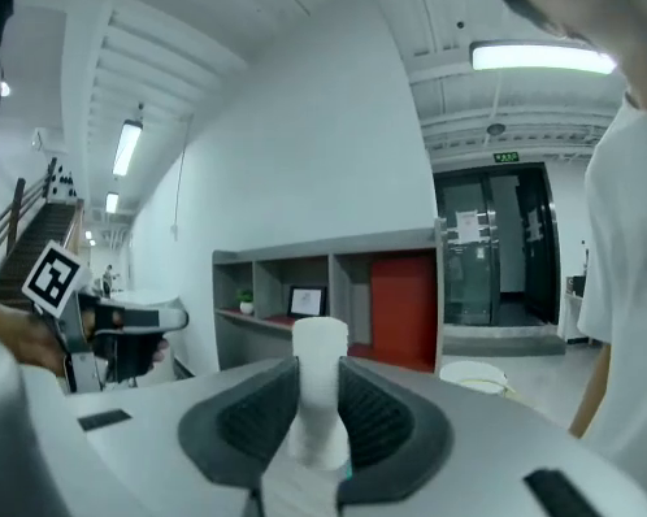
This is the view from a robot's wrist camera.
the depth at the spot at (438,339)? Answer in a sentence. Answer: Seen from the camera, the spot at (438,339) lies at a depth of 1.2 feet.
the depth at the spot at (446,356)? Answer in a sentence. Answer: Seen from the camera, the spot at (446,356) lies at a depth of 7.4 feet.
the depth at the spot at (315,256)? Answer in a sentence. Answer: Seen from the camera, the spot at (315,256) lies at a depth of 1.8 feet.
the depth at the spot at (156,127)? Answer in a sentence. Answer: Seen from the camera, the spot at (156,127) lies at a depth of 5.5 feet.
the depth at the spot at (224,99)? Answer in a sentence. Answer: Seen from the camera, the spot at (224,99) lies at a depth of 4.0 feet.
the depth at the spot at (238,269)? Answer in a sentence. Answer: Seen from the camera, the spot at (238,269) lies at a depth of 3.0 feet.
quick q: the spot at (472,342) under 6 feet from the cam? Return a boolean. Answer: False
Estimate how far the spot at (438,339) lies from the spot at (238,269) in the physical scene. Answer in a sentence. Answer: Measured point to point, the spot at (238,269) and the spot at (438,339) are 2.9 feet apart.
